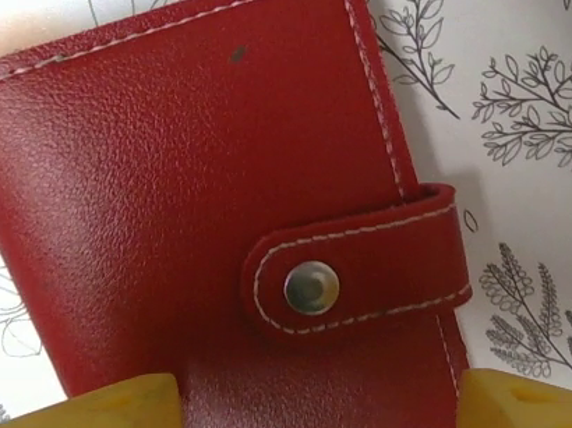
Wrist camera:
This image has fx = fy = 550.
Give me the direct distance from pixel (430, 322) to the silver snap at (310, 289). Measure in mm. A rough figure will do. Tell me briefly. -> Roughly 27 millimetres.
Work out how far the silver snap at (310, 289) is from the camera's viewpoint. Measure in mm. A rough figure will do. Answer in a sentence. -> It's 95 millimetres away.
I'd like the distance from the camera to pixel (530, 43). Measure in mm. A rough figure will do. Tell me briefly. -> Estimated at 102 millimetres.
